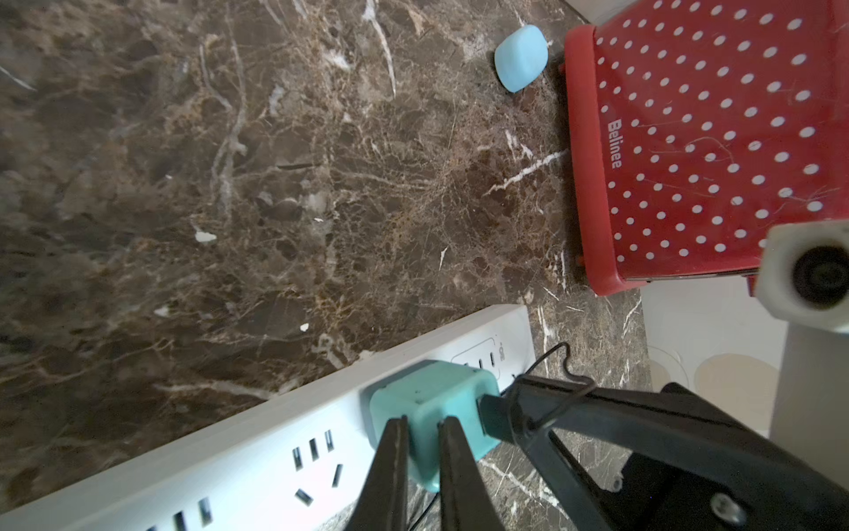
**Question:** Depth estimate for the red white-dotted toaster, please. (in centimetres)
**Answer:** 25.1 centimeters

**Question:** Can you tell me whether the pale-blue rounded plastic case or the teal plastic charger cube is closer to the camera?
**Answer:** the teal plastic charger cube

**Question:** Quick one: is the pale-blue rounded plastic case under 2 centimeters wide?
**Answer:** no

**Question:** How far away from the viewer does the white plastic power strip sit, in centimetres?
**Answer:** 10.5 centimeters

